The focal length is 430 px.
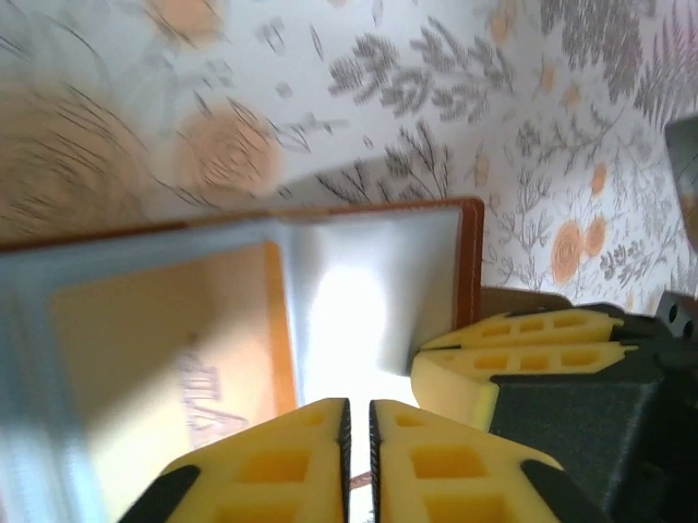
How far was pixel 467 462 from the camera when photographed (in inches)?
2.63

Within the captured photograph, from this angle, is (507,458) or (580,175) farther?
(580,175)

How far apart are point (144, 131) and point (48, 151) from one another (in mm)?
21

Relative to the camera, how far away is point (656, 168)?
33.7cm

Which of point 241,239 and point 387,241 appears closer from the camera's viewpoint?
point 241,239

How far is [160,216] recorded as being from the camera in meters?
0.11

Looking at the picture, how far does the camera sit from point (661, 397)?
0.10m

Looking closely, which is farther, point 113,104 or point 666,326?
point 666,326

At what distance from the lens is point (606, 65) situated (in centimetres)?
25.4

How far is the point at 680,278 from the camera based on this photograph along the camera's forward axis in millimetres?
435

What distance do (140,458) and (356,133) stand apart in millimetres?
115

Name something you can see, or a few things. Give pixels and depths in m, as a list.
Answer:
- orange card (164, 338): 0.102 m

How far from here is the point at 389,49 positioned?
0.15 meters

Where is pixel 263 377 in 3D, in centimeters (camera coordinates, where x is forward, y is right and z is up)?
(12.1, -2.6, -3.3)

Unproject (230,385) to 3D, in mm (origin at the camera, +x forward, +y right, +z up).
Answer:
(115, -33, -33)

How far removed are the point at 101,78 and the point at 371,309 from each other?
97 millimetres

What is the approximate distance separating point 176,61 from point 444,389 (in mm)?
117

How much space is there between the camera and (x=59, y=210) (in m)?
0.10
